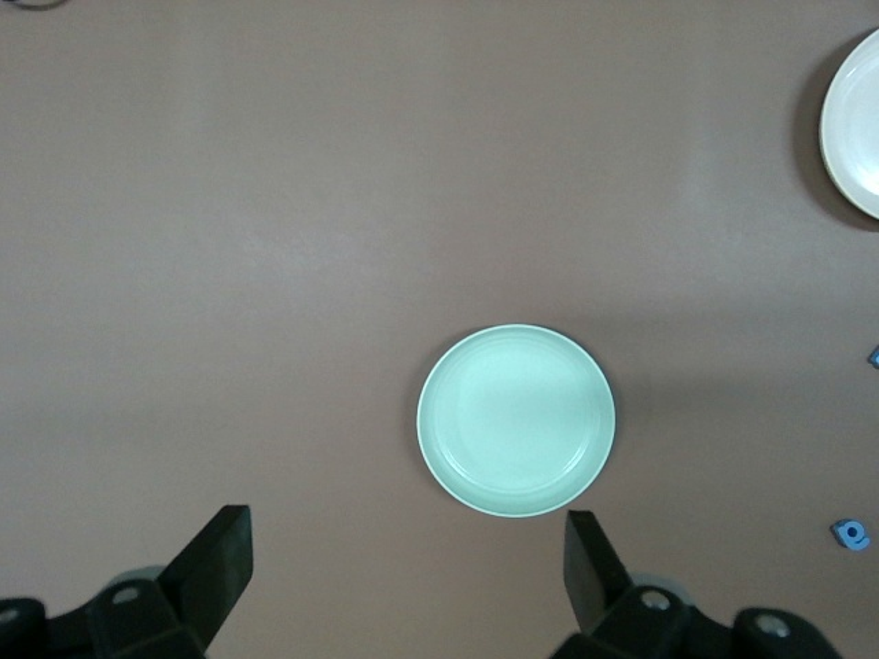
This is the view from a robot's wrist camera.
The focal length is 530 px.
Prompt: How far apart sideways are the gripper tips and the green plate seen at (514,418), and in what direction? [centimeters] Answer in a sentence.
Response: The horizontal offset in the image from the tool tip to the green plate seen at (514,418) is 8.4 centimeters to the right.

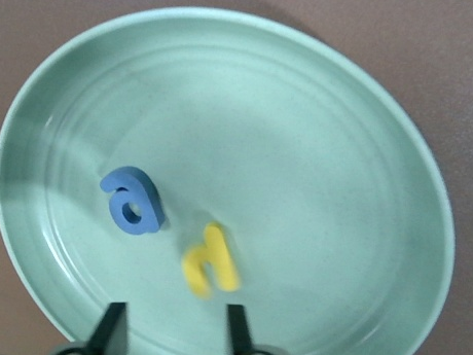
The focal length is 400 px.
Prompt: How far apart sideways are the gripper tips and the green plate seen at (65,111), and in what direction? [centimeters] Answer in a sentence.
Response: The horizontal offset in the image from the tool tip to the green plate seen at (65,111) is 5.1 centimeters to the left.

